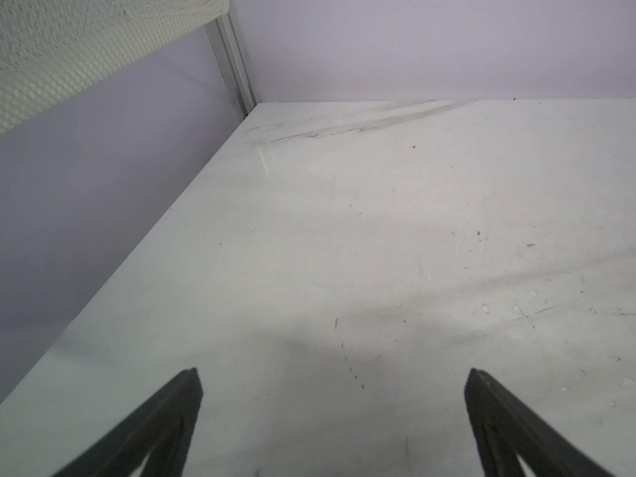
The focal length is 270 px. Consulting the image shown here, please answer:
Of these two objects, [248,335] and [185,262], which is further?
[185,262]

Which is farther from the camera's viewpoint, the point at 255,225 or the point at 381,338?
the point at 255,225

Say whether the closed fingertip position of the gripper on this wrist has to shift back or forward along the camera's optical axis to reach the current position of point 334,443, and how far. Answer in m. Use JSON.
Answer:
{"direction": "forward", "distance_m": 0.044}

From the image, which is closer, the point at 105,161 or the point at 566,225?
the point at 566,225

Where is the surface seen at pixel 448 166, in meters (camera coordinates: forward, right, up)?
(0.256, 0.130, 0.067)

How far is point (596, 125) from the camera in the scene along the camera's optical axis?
0.257 m

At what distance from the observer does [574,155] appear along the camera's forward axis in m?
0.236

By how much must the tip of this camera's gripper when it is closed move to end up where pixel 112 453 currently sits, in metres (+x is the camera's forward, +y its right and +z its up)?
(-0.030, -0.052, 0.004)

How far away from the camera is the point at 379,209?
0.236 metres

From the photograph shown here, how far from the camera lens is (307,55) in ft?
1.282

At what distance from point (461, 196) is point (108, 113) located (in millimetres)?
340

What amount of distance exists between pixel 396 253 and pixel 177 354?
0.166m

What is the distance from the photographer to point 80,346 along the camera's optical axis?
0.205 metres

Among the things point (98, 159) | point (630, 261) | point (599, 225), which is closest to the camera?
point (630, 261)

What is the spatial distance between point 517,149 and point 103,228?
0.416m

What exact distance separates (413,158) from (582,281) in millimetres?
169

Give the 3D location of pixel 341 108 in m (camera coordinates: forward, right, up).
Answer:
(0.374, 0.034, 0.171)

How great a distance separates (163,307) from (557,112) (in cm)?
43.3

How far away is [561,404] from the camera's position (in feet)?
0.421

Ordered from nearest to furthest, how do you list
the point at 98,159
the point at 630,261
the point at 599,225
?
the point at 630,261 < the point at 599,225 < the point at 98,159

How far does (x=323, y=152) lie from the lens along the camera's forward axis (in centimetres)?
31.0

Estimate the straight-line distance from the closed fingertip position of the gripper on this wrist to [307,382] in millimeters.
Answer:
72

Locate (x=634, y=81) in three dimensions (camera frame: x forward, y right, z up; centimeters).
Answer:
(28.6, 37.0, 17.1)

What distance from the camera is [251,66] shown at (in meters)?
0.427

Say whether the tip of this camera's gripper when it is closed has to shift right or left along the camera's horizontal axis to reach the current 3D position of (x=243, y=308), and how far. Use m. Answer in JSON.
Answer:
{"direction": "left", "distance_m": 0.059}

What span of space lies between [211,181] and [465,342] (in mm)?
285

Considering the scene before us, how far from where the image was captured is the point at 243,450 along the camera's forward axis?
145 millimetres
